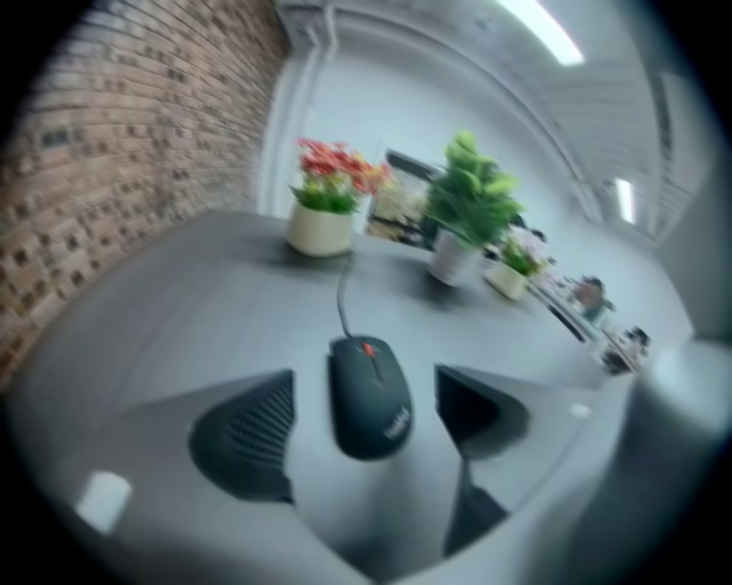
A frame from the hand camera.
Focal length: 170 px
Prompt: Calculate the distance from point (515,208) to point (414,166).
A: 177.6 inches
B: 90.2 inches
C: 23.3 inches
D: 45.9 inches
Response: B: 90.2 inches

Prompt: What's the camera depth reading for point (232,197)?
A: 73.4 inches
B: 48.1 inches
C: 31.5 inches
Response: B: 48.1 inches

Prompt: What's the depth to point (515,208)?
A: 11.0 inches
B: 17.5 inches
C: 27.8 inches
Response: A: 11.0 inches

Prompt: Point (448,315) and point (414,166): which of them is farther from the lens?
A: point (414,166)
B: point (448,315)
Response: A: point (414,166)

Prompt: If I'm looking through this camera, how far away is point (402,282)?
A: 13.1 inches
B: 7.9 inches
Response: A: 13.1 inches

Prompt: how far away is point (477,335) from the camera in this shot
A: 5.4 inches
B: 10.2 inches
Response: B: 10.2 inches

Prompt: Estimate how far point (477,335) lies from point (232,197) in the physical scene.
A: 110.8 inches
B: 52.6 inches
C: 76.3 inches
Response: C: 76.3 inches

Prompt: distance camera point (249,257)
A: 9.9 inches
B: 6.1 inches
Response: A: 9.9 inches

